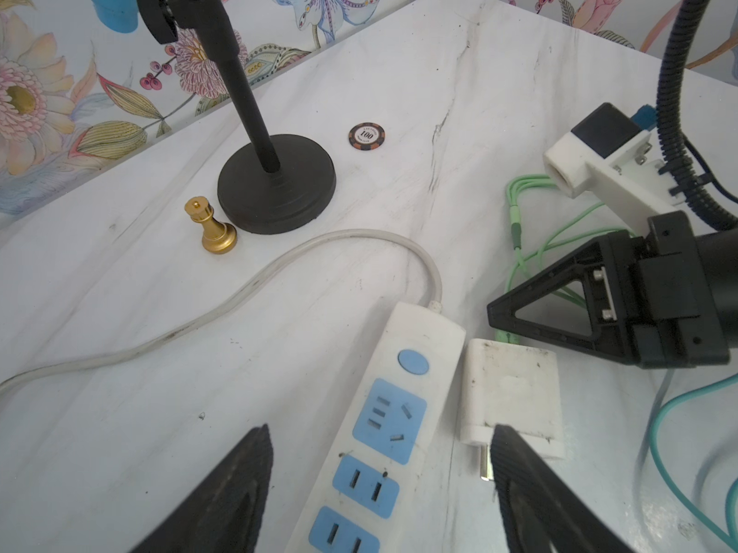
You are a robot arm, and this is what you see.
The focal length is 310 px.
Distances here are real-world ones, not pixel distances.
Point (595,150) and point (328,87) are 31.5 cm apart.
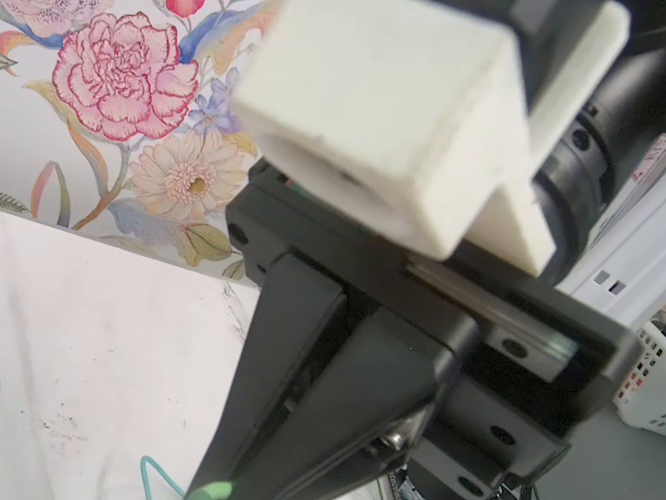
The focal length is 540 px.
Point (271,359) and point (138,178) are 55.5 cm apart.
